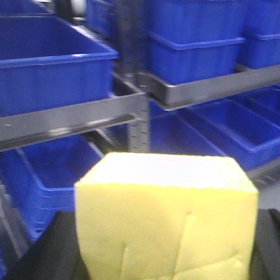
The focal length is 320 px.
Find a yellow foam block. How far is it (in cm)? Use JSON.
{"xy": [166, 227], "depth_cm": 8.9}
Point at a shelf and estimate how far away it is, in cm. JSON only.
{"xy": [49, 124], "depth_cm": 98.5}
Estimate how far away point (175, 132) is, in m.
1.681
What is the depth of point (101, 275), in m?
0.093
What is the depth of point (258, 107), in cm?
210.2
